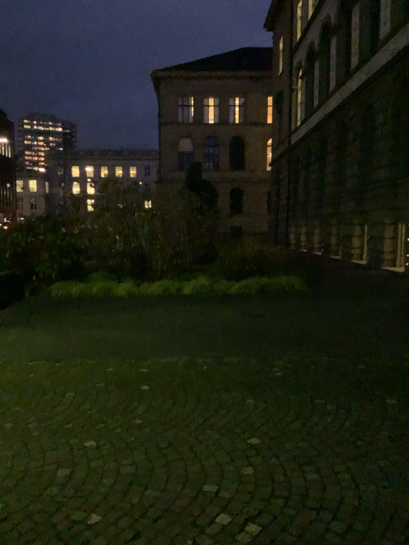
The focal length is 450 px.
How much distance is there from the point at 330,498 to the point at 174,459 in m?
1.06

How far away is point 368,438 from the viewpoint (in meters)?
3.44

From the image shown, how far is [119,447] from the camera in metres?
3.35

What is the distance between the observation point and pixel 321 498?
269 centimetres

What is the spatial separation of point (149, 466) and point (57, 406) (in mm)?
1414

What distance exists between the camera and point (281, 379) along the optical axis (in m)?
4.68

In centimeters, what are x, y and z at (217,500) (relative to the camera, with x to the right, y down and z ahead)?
(8, 138, 268)

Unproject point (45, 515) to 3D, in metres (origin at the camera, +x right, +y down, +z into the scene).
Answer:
(-0.90, 1.41, 2.58)

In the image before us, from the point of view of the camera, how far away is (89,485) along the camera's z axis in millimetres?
2859

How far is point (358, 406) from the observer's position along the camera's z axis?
4008 millimetres

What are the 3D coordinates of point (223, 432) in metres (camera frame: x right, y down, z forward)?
(0.16, 1.30, 3.56)

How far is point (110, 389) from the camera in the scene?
4.50m

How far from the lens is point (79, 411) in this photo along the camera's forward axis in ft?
13.2

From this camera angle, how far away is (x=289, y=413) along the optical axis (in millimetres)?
3895
